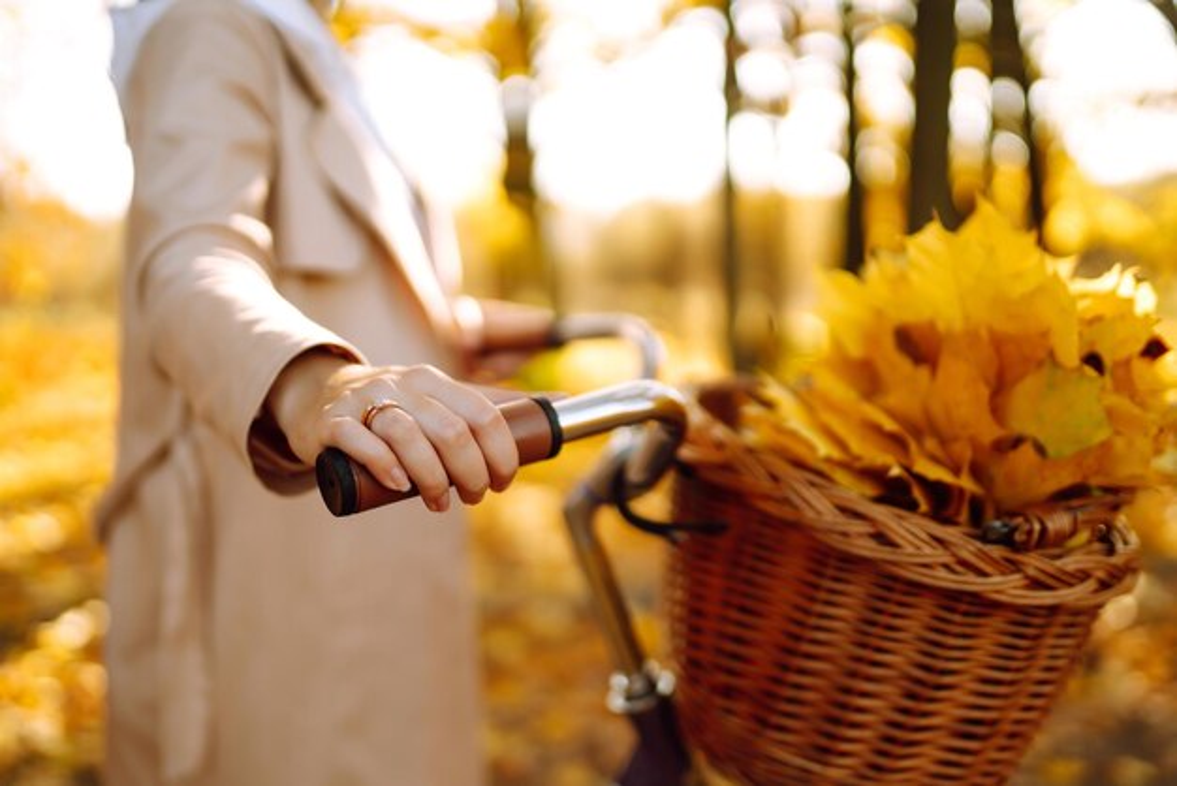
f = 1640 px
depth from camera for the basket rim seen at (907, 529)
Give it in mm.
967 millimeters
